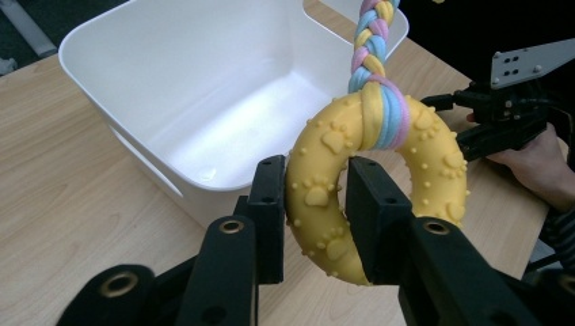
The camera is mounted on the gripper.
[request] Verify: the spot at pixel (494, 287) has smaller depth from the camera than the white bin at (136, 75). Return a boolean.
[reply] True
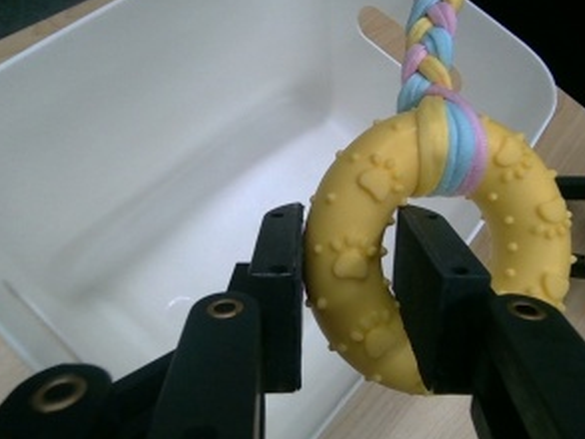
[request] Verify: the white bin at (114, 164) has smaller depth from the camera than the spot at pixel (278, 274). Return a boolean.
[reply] False
